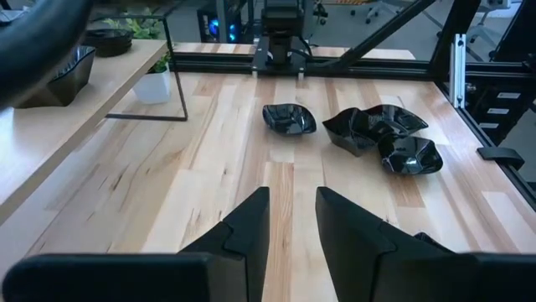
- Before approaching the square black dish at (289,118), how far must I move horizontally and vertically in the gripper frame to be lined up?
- 0.022 m right, then 0.049 m down
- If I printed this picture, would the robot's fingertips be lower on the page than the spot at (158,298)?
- no
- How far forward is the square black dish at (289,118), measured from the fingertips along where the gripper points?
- 0.370 m
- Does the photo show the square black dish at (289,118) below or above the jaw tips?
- above
